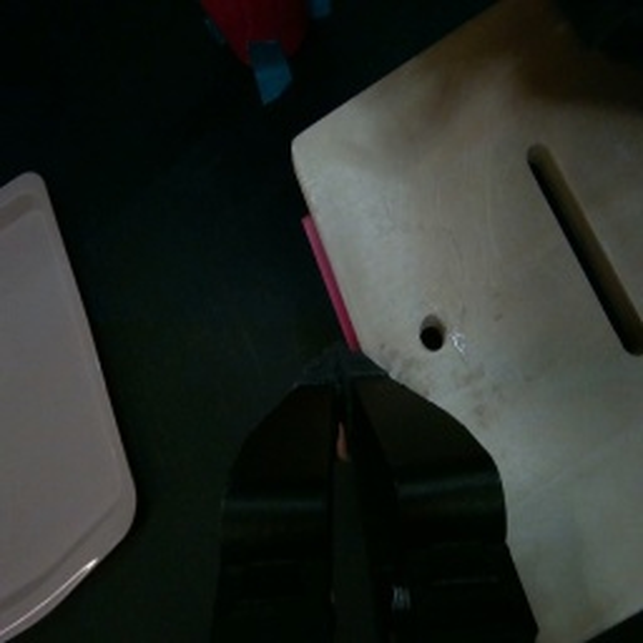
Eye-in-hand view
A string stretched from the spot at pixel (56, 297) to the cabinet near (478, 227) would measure 11 in.
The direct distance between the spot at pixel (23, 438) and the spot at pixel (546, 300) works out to 12 in.
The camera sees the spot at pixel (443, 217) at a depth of 5 in.
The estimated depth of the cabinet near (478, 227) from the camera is 5 in.
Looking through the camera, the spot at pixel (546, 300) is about 5 in away.
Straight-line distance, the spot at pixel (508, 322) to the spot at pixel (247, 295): 7 in.
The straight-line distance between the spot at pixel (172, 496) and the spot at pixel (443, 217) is 8 in.
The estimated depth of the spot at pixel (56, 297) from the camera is 11 in.
